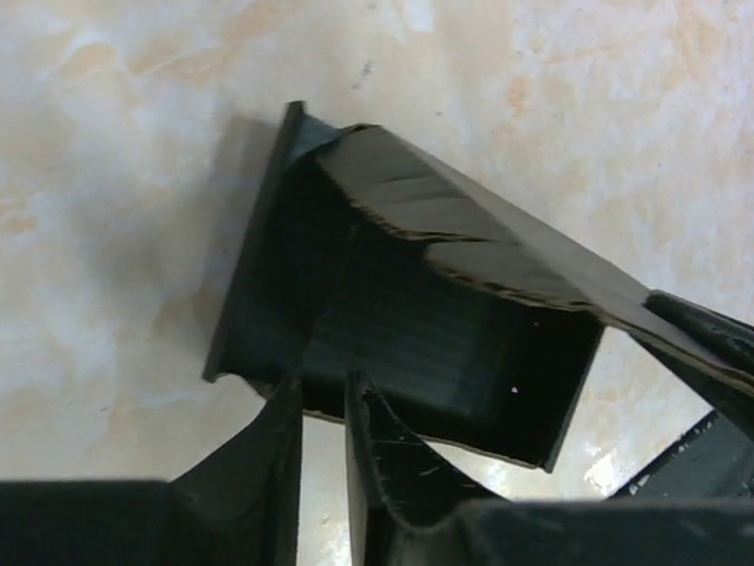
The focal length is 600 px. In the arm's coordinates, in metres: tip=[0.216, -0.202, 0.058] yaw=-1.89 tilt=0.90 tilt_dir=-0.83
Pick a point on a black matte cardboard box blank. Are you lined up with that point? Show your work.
Black matte cardboard box blank: pixel (340, 306)
Where the gripper would land if lowered straight down: (252, 356)
Error right in the image ~ 0.031 m
Error up in the image ~ 0.014 m
Image right, in the arm's axes = (cos(yaw), sin(yaw)) = (cos(-1.89), sin(-1.89)) = (-0.314, -0.949)
Image up, in the arm's axes = (-sin(yaw), cos(yaw)) = (0.949, -0.314)
Move = error right * image right + error up * image up = 0.031 * (-0.314, -0.949) + 0.014 * (0.949, -0.314) = (0.004, -0.034) m
Target = tip + move = (0.216, -0.202) + (0.004, -0.034) = (0.220, -0.236) m
Distance to move = sqrt(0.004**2 + (-0.034)**2) = 0.034 m
Lined up (within 0.02 m)? 0.034 >= 0.02, so no
